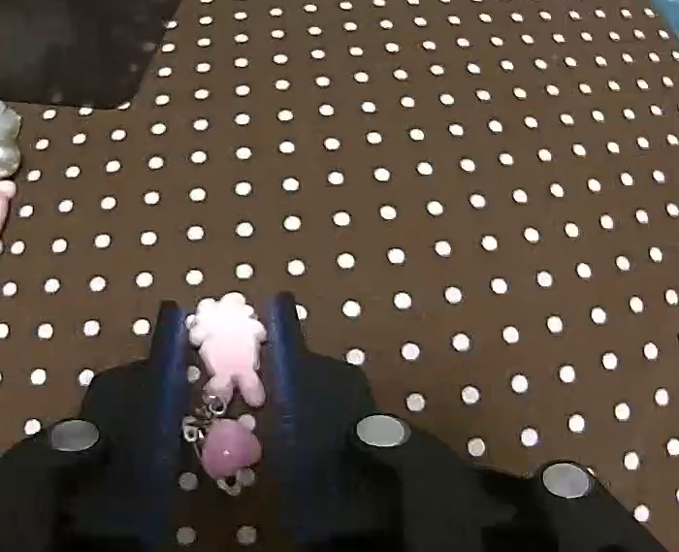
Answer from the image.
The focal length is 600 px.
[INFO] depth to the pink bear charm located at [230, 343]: 0.123 m
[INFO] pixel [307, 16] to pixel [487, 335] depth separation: 0.050 m
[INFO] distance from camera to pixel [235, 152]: 0.159 m
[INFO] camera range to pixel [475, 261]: 0.145 m
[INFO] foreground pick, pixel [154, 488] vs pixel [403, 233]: Pixel [154, 488]
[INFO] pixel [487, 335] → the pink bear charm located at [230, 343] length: 0.058 m
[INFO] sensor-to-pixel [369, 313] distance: 0.138 m
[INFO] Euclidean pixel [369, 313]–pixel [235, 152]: 0.059 m
